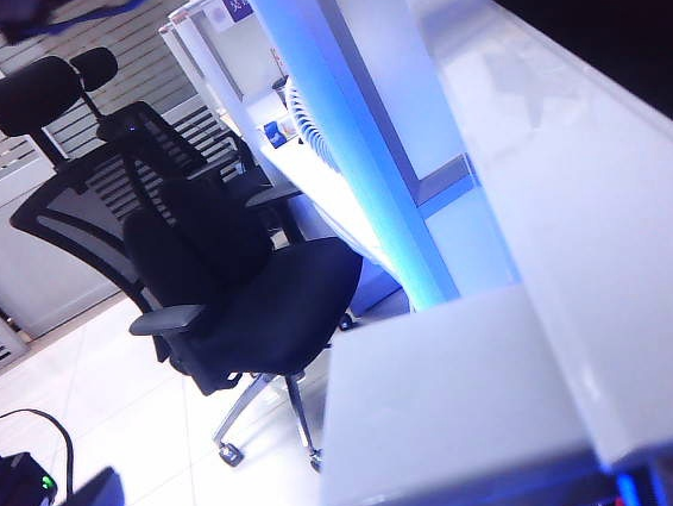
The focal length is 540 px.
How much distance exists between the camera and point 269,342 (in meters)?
1.271

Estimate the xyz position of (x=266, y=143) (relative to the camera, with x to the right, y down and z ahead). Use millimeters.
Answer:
(-206, -325, 1618)

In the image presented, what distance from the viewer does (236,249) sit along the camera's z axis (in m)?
1.554

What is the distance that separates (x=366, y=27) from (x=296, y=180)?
0.751m

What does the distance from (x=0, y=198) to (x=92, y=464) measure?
158.3 centimetres

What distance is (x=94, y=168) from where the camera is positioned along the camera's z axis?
4.787ft

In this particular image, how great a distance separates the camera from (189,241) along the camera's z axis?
147.5 centimetres

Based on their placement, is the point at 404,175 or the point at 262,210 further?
the point at 262,210

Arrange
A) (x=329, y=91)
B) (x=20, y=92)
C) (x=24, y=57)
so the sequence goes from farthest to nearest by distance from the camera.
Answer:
(x=24, y=57)
(x=20, y=92)
(x=329, y=91)

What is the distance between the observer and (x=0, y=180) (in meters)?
2.828

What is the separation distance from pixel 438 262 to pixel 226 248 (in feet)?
3.437

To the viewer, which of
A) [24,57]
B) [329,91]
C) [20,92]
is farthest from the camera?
[24,57]

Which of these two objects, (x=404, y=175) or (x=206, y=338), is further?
(x=206, y=338)

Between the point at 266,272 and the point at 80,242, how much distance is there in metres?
0.483

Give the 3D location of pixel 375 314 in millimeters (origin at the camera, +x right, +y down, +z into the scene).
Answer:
(140, 223, 1943)

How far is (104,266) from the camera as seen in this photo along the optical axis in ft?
4.494

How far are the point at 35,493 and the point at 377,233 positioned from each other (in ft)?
1.364

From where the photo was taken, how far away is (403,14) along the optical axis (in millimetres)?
501

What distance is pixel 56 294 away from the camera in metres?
3.058

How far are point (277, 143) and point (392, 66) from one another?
3.592 ft

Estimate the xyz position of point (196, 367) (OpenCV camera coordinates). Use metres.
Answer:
(-0.349, 0.286, 1.373)

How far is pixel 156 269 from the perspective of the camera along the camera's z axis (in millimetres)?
1378

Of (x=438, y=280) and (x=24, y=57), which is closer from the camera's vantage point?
(x=438, y=280)
